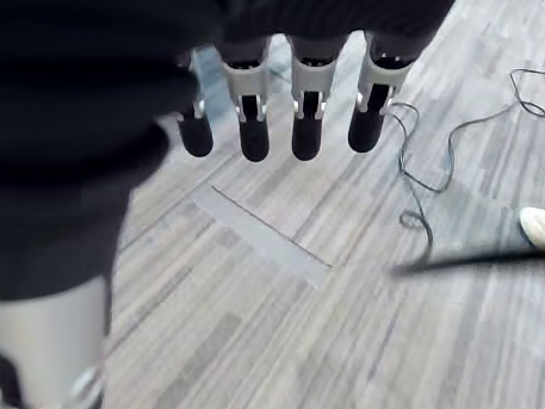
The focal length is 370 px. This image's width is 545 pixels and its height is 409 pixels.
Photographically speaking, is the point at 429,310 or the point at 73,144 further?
the point at 429,310

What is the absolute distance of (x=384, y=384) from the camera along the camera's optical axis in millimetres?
557

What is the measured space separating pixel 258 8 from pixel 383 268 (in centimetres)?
67.6

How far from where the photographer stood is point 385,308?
25.33 inches

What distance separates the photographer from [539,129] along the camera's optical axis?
1.06 meters

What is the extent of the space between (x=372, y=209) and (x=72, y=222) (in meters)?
0.76

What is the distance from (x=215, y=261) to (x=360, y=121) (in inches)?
20.72

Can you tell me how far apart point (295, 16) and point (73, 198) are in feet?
0.18

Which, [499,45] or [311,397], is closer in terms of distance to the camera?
[311,397]

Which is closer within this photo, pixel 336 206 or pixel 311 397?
pixel 311 397

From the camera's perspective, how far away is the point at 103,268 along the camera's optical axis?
86 mm

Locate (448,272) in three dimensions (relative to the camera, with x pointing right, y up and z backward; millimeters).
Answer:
(352, -136, -713)

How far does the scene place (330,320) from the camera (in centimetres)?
61.1

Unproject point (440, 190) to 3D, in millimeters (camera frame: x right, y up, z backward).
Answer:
(396, 33, -855)

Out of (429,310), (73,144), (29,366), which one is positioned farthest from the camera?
(429,310)

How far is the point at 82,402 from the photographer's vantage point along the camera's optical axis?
0.12 meters

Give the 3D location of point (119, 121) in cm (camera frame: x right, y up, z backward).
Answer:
(-2.6, 1.4, -6.9)

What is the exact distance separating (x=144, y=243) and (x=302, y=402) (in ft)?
1.18

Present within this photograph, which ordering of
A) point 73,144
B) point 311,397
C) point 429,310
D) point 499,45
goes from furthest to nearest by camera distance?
point 499,45 → point 429,310 → point 311,397 → point 73,144

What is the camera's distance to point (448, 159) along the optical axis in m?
0.92

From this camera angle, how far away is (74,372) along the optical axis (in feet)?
0.35

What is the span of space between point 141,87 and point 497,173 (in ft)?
3.43

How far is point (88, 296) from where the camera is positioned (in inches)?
3.44
